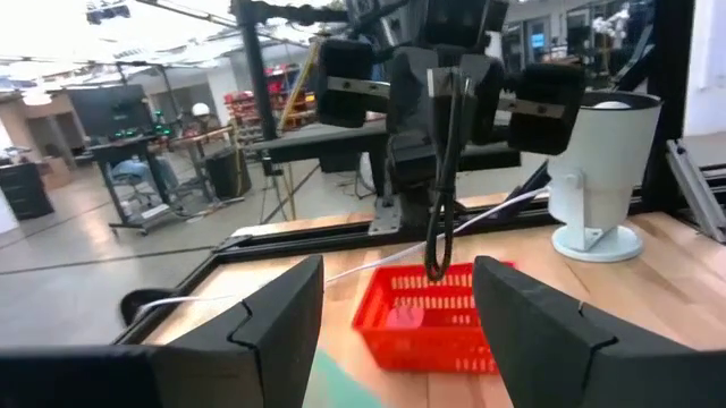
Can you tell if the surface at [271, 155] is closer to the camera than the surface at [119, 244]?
yes
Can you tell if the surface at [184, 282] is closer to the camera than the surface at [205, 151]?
yes
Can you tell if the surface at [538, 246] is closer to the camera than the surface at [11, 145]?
yes
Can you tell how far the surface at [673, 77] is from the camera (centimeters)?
48.6 centimetres
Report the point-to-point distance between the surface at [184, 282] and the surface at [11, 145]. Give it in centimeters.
544.9 centimetres
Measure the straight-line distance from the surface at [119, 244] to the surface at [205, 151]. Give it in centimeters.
146.8 centimetres
